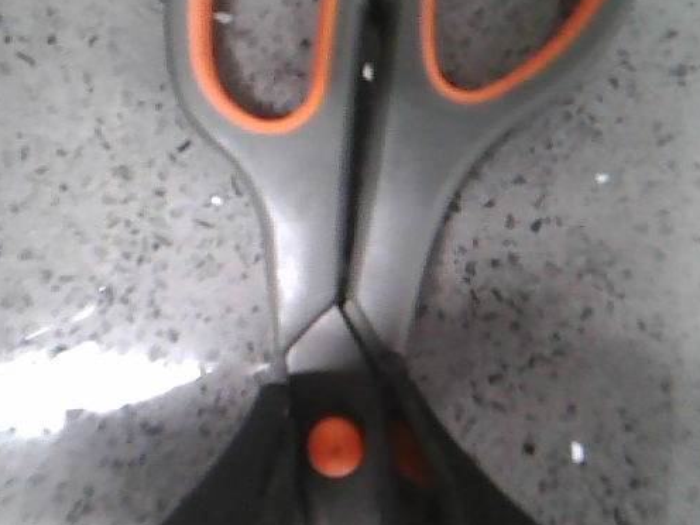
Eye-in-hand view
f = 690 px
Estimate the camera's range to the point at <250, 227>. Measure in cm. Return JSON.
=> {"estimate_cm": 12.9}
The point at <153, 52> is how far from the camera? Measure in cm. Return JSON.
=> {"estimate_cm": 12.7}
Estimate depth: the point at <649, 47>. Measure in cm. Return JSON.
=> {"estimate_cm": 13.1}
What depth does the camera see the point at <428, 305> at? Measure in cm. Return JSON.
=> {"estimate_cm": 13.1}
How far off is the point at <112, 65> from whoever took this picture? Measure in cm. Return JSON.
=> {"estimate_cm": 12.6}
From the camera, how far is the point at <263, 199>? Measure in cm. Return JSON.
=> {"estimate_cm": 11.8}
